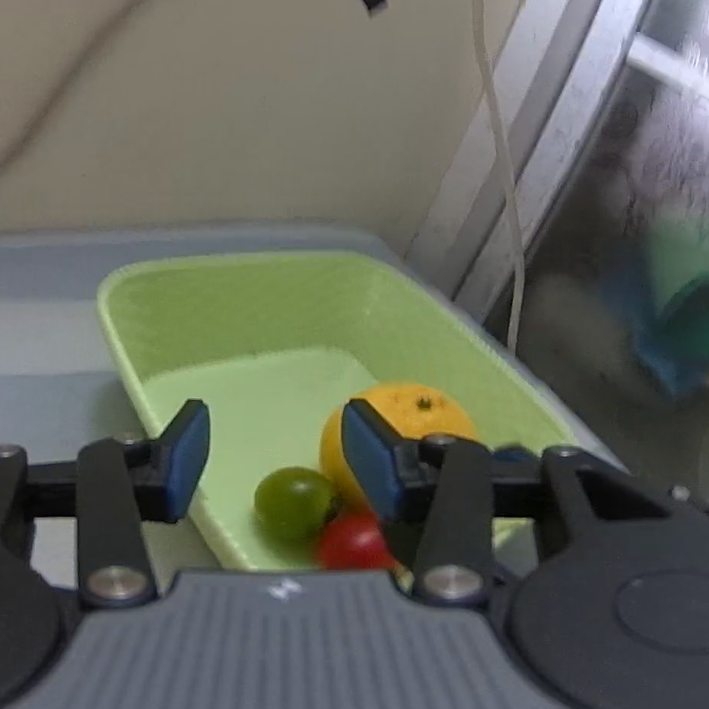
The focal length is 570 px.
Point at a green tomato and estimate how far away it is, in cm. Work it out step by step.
Pixel: (293, 501)
Endpoints: (254, 504), (338, 504)
Apparent size = 338 − 254 = 84 px
True size ≈ 3.0 cm
Distance = focal length × true size / apparent size = 570 × 3.0 / 84 = 20.4 cm
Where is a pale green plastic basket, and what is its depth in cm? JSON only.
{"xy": [276, 340], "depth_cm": 29.9}
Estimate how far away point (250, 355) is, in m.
0.293
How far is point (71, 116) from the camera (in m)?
0.315
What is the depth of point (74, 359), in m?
0.257
